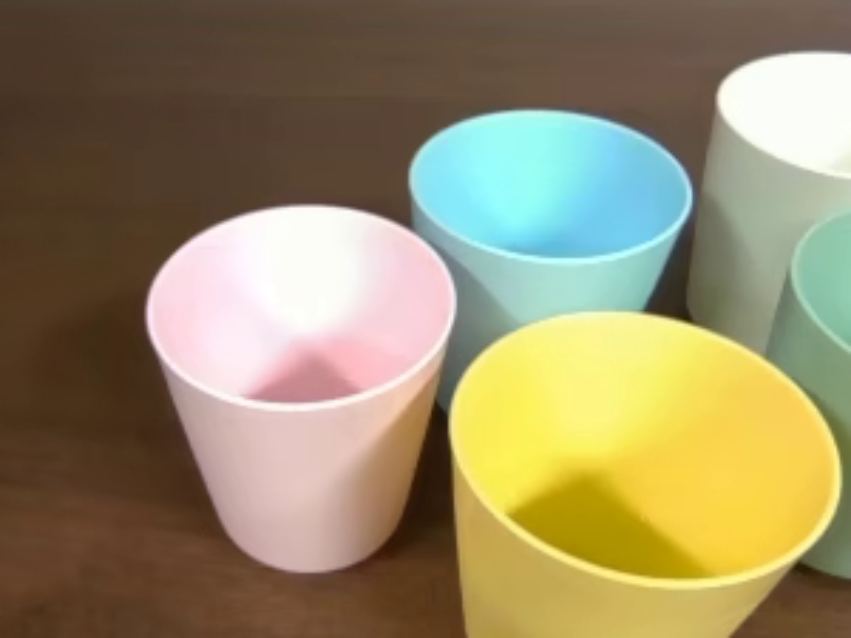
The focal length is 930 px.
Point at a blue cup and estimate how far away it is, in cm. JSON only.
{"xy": [551, 191], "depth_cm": 29.3}
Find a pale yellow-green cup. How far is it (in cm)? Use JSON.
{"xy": [645, 449], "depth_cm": 23.2}
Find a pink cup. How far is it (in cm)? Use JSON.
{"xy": [299, 313], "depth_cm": 26.9}
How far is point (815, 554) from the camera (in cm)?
25.3
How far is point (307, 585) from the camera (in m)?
0.266
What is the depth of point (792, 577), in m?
0.259
